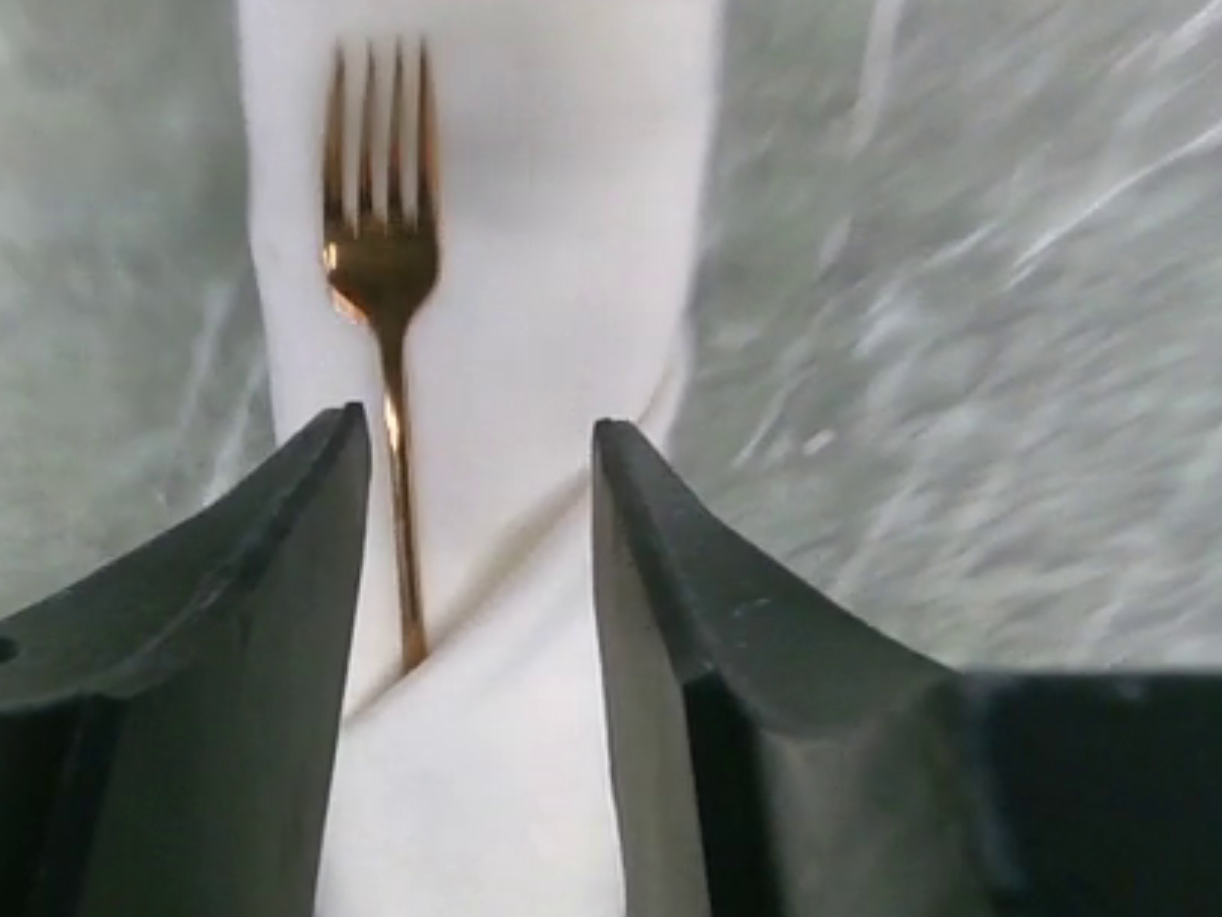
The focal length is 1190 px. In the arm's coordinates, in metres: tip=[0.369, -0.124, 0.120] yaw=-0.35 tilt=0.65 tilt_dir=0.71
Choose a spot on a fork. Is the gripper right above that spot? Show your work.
Fork: pixel (385, 243)
Going straight down, the gripper lands at: (329, 237)
Gap right in the image ≈ 0.010 m
Gap up in the image ≈ -0.002 m
Image right, in the arm's axes = (cos(yaw), sin(yaw)) = (cos(-0.35), sin(-0.35)) = (0.939, -0.343)
Image up, in the arm's axes = (-sin(yaw), cos(yaw)) = (0.343, 0.939)
Move = gap right * image right + gap up * image up = 0.010 * (0.939, -0.343) + (-0.002) * (0.343, 0.939) = (0.009, -0.005) m
New position = tip + move = (0.369, -0.124) + (0.009, -0.005) = (0.378, -0.129) m
Length of the move = sqrt(0.009^2 + (-0.005)^2) = 0.010 m
Lined up (within 0.02 m)? 0.010 < 0.02, so yes
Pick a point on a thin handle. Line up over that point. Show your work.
Thin handle: pixel (391, 340)
Going straight down, the gripper lands at: (329, 237)
Gap right in the image ≈ 0.011 m
Gap up in the image ≈ -0.022 m
Image right, in the arm's axes = (cos(yaw), sin(yaw)) = (cos(-0.35), sin(-0.35)) = (0.939, -0.343)
Image up, in the arm's axes = (-sin(yaw), cos(yaw)) = (0.343, 0.939)
Move = gap right * image right + gap up * image up = 0.011 * (0.939, -0.343) + (-0.022) * (0.343, 0.939) = (0.003, -0.024) m
New position = tip + move = (0.369, -0.124) + (0.003, -0.024) = (0.372, -0.148) m
Length of the move = sqrt(0.003^2 + (-0.024)^2) = 0.024 m
Lined up already (within 0.02 m)? 0.024 >= 0.02, so no
